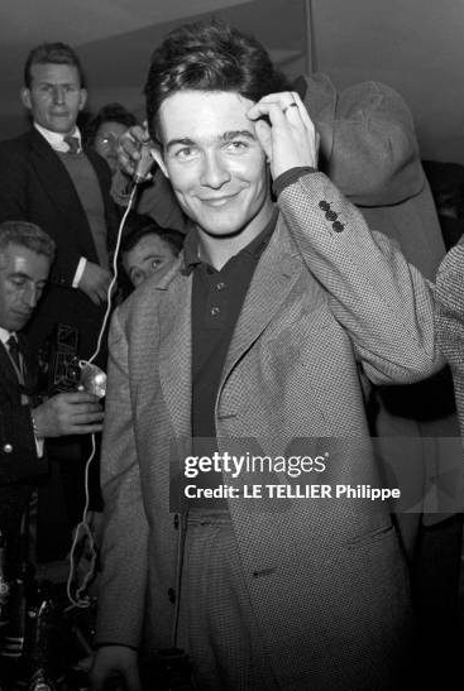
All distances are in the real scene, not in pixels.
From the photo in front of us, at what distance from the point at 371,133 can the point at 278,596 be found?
0.95 m

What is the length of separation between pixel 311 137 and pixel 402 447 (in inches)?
30.0

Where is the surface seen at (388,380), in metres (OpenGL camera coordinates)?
(0.25, -0.06, -1.19)

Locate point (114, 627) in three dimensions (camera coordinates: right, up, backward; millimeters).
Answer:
(-223, -534, -1438)

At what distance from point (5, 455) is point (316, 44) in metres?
2.80

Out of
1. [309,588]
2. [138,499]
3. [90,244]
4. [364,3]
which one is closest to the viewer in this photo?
[309,588]

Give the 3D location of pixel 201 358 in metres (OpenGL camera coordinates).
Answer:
(-0.06, -0.02, -1.40)

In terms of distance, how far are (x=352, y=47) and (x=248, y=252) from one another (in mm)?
2875

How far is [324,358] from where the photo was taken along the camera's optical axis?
1242 mm

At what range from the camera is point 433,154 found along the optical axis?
3311 millimetres

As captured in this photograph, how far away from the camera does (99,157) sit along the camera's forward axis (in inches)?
125

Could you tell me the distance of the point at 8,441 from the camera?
8.08 feet

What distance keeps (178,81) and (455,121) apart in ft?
7.63

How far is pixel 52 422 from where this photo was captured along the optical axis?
246cm

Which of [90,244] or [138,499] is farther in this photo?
[90,244]

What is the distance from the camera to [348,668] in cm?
126

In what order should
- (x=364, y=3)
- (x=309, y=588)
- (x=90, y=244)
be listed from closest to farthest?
1. (x=309, y=588)
2. (x=90, y=244)
3. (x=364, y=3)

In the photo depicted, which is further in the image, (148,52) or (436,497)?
(148,52)

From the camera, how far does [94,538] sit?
2.82 metres

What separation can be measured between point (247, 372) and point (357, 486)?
10.6 inches

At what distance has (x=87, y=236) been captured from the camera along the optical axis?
9.91 ft

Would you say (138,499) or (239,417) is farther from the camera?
(138,499)

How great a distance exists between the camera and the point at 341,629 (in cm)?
125
